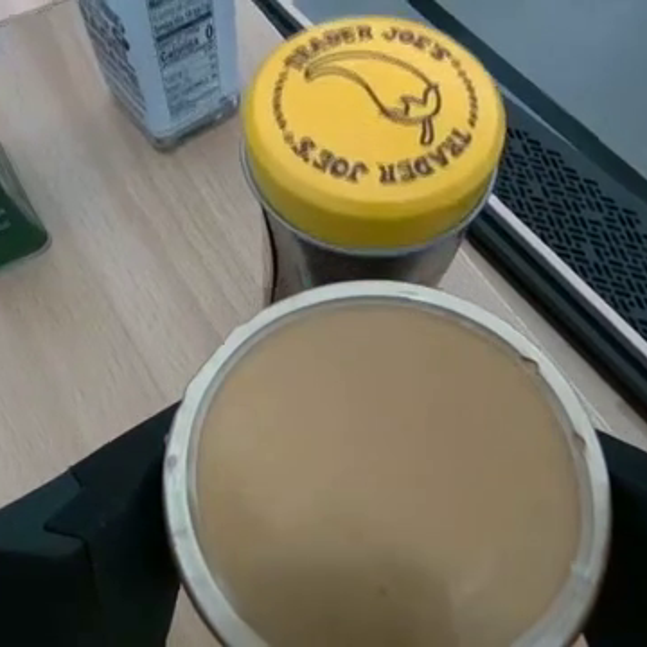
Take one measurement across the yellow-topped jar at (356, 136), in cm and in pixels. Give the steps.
Actual size ≈ 4.6 cm
Edge pixels: (247, 144), (504, 126)
Apparent size = √((504 − 247)² + (144 − 126)²) = 258 px
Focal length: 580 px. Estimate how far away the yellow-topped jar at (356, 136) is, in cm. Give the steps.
Distance from the camera = focal length × actual size / apparent size = 580 × 4.6 / 258 = 10.3 cm
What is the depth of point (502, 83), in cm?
149.1
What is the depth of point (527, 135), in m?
0.671
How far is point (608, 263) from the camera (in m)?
0.611
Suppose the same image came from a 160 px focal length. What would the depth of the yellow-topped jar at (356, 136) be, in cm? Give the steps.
Distance from the camera = focal length × actual size / apparent size = 160 × 4.6 / 258 = 2.9 cm
